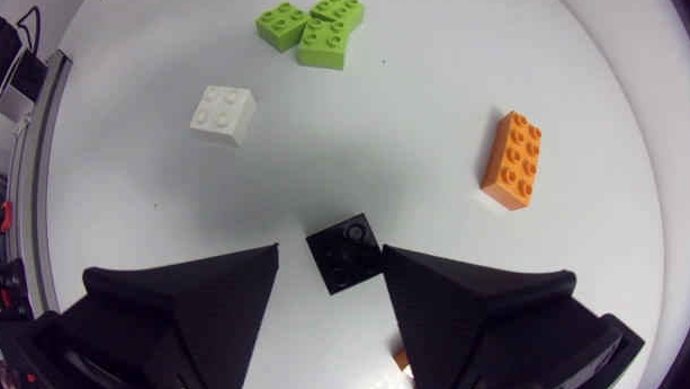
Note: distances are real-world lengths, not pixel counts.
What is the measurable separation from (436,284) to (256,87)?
0.159 metres

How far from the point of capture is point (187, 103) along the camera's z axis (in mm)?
152

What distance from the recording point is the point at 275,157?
0.487 ft

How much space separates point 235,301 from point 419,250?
104mm

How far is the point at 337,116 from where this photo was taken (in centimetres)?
15.7

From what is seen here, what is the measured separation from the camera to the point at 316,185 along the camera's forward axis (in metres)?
0.147

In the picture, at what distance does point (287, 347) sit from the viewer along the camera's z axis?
126 mm

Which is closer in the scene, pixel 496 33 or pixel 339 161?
pixel 339 161

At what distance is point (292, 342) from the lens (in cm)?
12.7

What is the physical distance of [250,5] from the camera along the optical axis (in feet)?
0.582

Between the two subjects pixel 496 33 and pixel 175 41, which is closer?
pixel 175 41

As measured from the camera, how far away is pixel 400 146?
15.6 cm

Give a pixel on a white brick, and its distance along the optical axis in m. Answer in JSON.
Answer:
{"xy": [222, 112], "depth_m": 0.130}

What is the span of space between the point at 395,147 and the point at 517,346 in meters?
0.132

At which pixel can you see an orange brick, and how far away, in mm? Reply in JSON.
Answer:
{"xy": [511, 159], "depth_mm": 137}

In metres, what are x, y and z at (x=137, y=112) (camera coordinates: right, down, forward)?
(-0.166, -0.065, 0.148)

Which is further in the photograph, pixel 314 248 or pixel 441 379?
pixel 314 248

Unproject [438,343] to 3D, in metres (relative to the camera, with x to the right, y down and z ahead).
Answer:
(0.031, 0.049, 0.070)

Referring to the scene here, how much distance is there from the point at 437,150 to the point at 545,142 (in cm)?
11.5
